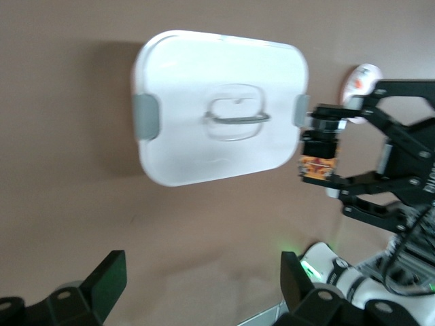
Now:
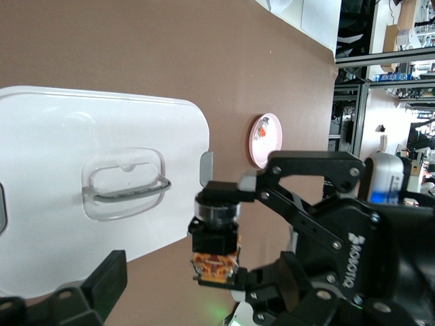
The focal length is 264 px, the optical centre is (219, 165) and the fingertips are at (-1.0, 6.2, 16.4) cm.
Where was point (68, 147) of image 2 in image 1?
[198, 79]
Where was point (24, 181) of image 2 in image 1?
[172, 102]
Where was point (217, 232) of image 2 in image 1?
[322, 140]
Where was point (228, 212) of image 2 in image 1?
[332, 125]
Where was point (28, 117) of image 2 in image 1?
[177, 54]
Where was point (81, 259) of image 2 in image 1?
[199, 167]
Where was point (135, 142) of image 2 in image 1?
[244, 79]
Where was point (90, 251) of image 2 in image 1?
[206, 162]
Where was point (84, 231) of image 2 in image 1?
[203, 146]
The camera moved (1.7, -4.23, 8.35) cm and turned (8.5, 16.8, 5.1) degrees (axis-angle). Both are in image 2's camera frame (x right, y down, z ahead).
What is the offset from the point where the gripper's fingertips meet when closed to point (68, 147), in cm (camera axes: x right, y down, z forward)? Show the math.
Same point in image 1: (198, 79)
Lens distortion: small
Without the rotation = (198, 79) rotated by (-8.5, -16.8, -5.1) degrees = (112, 122)
Parallax in x = 112 - 68 = 44 px
Pixels from centre = 112 - 219 = -107 px
Depth = (focal length * move right - pixels from centre * move ahead) / parallax = (264 * 1.7 - (-107) * 8.35) / 44 = (448.8 - (-893.45)) / 44 = 1342.25 / 44 = 30.5 cm
Right of the camera ≈ -17.6 cm
Down from the camera ≈ -2.1 cm
Offset = (right, down, depth) - fingertips = (-17.6, -2.1, 30.5) - (-1.0, 6.2, 16.4) = (-16.6, -8.3, 14.1) cm
If I closed now, would that point be between the fingertips? no
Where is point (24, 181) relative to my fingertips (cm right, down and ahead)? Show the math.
Same point in image 1: (172, 102)
Lens distortion: small
Without the rotation = (172, 102) rotated by (-8.5, -16.8, -5.1) degrees = (83, 146)
Parallax in x = 83 - 24 = 59 px
Pixels from centre = 83 - 219 = -136 px
Depth = (focal length * move right - pixels from centre * move ahead) / parallax = (264 * 1.7 - (-136) * 8.35) / 59 = (448.8 - (-1135.6)) / 59 = 1584.4 / 59 = 26.9 cm
Right of the camera ≈ -20.1 cm
Down from the camera ≈ 1.6 cm
Offset = (right, down, depth) - fingertips = (-20.1, 1.6, 26.9) - (-1.0, 6.2, 16.4) = (-19.1, -4.6, 10.5) cm
If I closed now, would that point be between the fingertips? no
